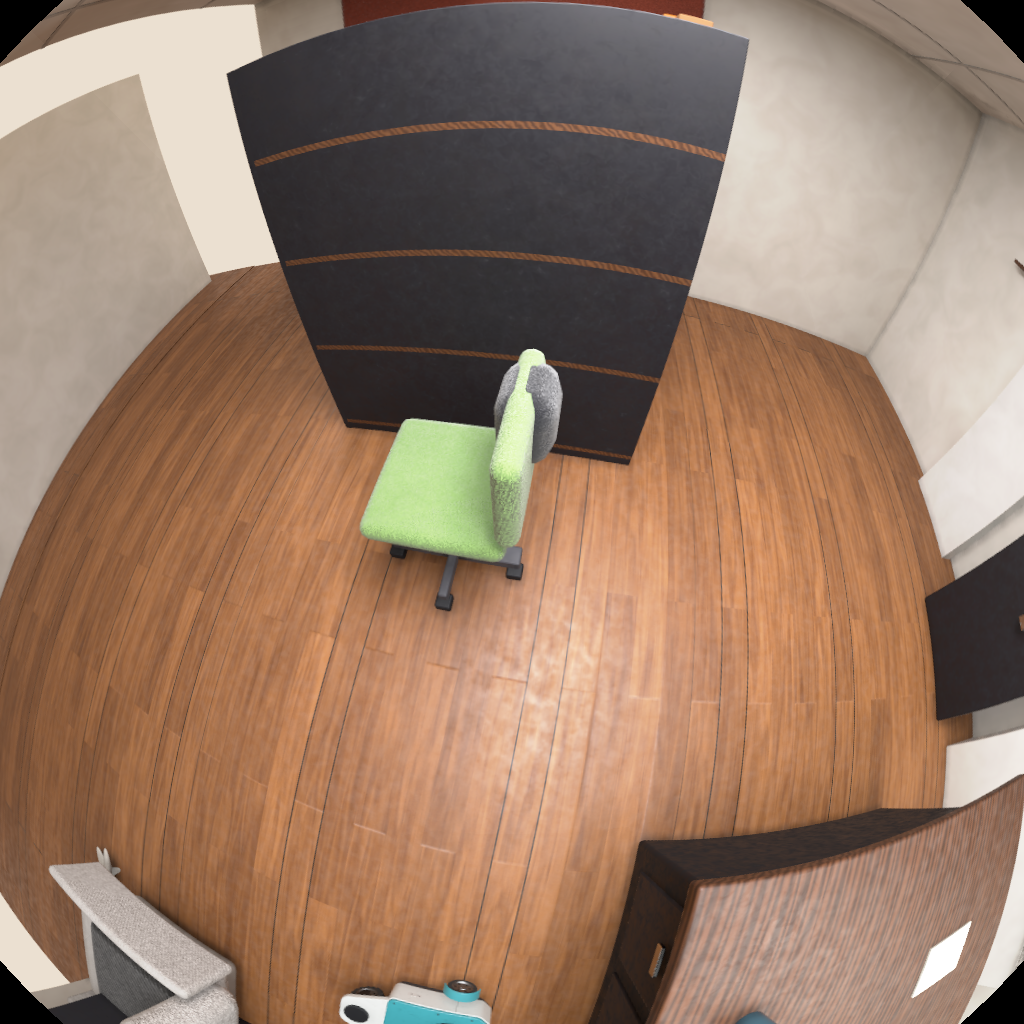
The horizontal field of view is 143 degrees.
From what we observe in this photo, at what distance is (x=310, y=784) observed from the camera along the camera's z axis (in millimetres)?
1283

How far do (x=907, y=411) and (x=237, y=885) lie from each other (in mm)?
5474

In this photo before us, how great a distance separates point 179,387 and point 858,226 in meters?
5.790

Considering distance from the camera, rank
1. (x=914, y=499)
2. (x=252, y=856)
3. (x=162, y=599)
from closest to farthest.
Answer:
(x=252, y=856) < (x=162, y=599) < (x=914, y=499)

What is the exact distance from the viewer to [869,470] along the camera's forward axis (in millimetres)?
2113

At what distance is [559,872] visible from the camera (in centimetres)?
113.5

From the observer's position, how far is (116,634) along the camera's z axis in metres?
1.517

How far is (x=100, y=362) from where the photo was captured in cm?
242.2

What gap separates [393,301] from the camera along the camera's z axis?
144.3cm

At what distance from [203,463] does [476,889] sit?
2.750 m

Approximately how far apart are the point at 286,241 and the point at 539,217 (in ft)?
3.266

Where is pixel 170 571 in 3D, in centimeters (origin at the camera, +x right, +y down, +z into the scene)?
(-192.8, 33.6, 173.7)

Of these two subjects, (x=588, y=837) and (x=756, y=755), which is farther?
(x=756, y=755)

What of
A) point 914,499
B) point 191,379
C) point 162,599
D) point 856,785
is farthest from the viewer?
point 191,379

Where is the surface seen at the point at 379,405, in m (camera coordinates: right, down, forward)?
(-0.689, -0.554, 2.011)

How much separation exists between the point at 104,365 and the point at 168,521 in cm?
260.7

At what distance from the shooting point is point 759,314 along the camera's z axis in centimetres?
297.4

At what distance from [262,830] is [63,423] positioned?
400.3cm

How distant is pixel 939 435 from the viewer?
75.81 inches

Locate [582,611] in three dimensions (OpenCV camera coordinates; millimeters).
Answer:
(299, 423, 1691)

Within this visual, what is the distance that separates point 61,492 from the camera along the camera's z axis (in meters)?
2.017

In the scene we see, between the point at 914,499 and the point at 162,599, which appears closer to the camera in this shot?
the point at 162,599

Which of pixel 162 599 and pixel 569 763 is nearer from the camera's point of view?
pixel 569 763
